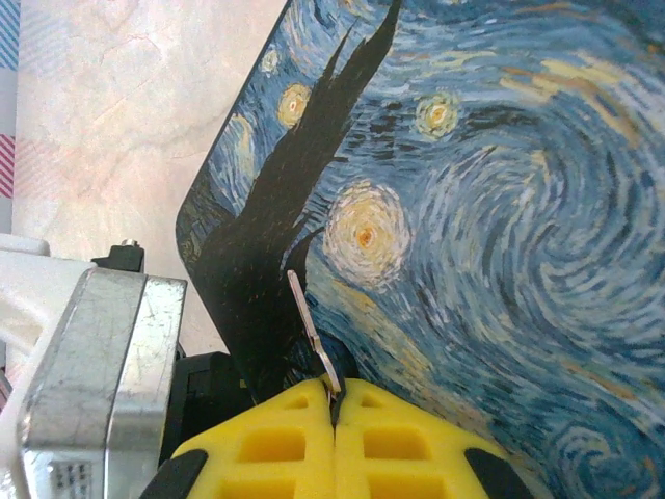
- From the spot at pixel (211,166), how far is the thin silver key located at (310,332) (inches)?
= 2.5
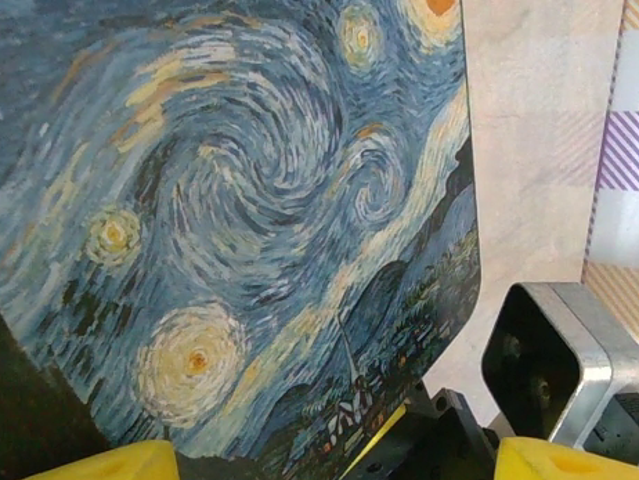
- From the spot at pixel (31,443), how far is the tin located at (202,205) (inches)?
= 1.8
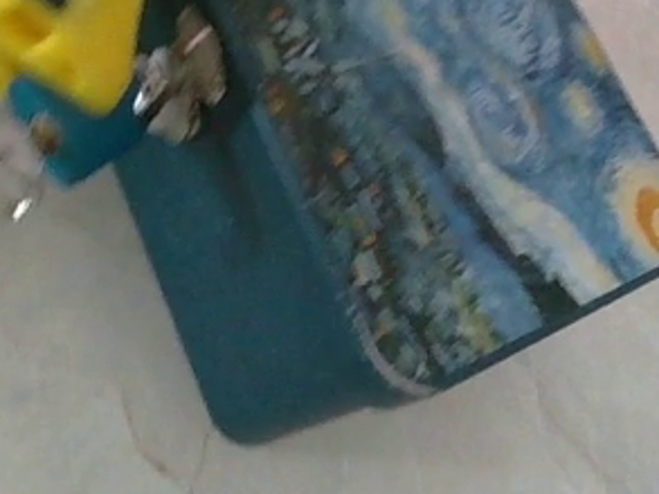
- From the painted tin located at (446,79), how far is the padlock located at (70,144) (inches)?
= 3.7
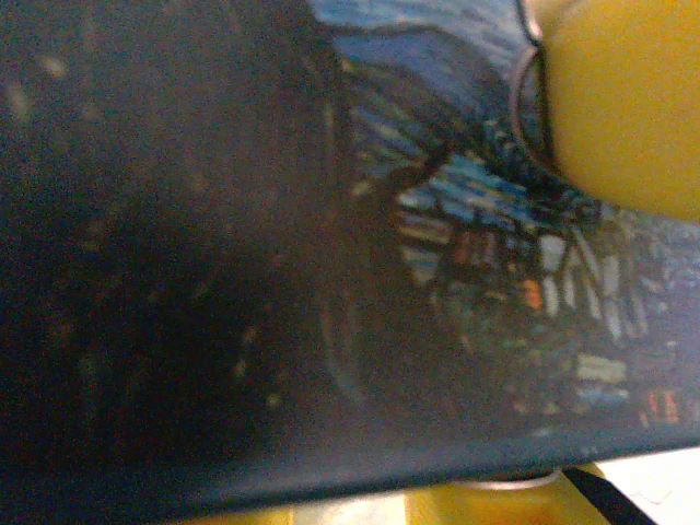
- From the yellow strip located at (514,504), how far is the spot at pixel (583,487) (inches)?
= 0.4
